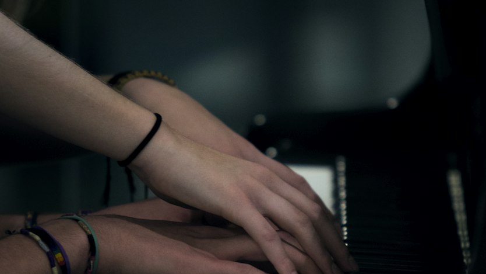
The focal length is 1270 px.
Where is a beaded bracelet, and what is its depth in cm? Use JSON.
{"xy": [53, 266], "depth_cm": 103.6}
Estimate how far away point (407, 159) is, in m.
1.263
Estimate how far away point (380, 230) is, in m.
1.118
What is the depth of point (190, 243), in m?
1.090
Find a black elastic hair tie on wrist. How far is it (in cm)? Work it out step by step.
Location: (143, 142)
Edge pixels: (122, 167), (161, 117)
Span in the image = sqrt((161 - 122)**2 + (167 - 117)**2) = 63 px
Real span ~ 5.3 cm
Depth = focal length * real span / span in the image = 1270 * 5.3 / 63 = 106.8 cm
